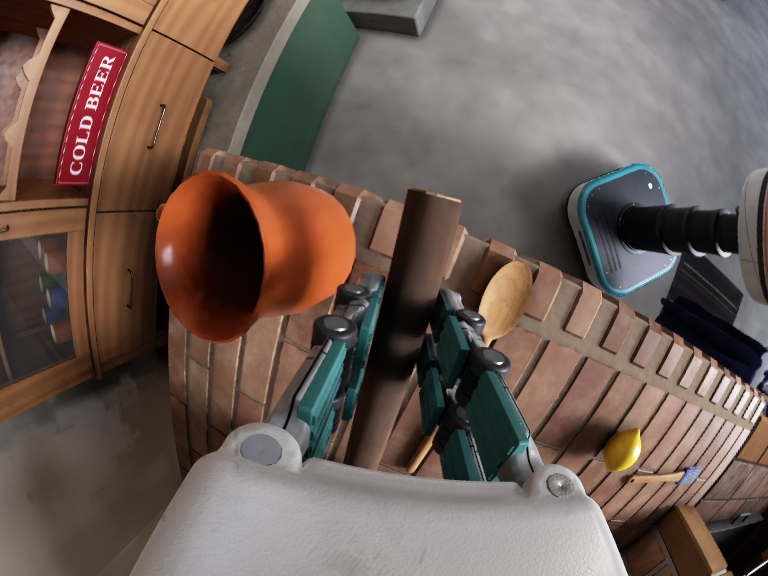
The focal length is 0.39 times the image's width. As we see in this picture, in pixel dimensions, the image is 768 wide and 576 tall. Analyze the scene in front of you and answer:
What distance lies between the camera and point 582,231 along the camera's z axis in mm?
909

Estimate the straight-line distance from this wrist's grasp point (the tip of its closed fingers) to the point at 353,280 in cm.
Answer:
17.7

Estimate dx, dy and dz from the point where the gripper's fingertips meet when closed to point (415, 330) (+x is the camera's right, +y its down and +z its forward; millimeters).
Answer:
(7, -4, -4)

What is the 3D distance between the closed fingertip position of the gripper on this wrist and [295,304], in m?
0.10

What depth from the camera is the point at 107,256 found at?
1.828ft

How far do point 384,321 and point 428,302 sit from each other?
2.4 centimetres

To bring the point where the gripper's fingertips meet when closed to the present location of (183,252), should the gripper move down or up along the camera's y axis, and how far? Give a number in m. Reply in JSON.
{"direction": "up", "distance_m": 0.051}

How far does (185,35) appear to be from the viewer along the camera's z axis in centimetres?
45.3

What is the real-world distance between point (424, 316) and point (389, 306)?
0.058 ft

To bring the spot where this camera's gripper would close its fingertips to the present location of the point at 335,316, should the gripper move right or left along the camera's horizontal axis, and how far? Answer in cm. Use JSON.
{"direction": "left", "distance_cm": 2.5}

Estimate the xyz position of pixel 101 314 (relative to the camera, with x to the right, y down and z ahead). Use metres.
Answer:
(-0.824, 0.077, 0.580)

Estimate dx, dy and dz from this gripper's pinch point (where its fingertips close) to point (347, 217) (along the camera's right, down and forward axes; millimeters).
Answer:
(-41, -87, 109)

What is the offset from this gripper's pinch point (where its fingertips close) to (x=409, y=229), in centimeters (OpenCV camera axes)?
(0.3, -5.1, -1.9)

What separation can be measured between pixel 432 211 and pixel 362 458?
6.41 inches

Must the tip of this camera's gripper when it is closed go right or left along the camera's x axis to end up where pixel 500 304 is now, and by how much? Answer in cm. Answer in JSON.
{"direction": "right", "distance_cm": 10.8}

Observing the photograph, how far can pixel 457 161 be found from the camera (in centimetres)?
112.5

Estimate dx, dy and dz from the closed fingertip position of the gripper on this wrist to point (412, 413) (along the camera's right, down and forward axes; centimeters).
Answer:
(2.6, 12.5, 18.4)

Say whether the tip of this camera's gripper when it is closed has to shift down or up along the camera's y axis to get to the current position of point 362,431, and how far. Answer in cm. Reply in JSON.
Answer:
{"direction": "down", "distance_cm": 6.5}

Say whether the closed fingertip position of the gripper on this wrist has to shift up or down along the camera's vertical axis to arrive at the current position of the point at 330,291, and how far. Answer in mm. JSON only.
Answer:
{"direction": "up", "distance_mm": 22}

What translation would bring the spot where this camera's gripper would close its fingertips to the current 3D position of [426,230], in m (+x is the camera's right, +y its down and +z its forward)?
(0.010, -0.050, -0.022)
